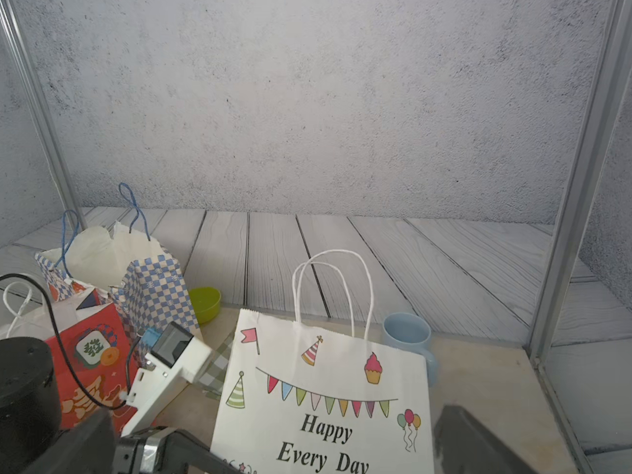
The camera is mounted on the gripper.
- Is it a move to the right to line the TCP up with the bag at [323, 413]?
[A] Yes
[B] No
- [A]
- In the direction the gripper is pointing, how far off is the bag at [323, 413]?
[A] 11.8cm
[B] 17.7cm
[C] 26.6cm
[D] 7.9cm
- [A]
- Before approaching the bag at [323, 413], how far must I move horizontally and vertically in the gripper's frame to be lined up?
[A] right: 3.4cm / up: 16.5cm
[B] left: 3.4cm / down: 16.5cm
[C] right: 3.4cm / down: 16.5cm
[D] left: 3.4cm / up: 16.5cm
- [C]
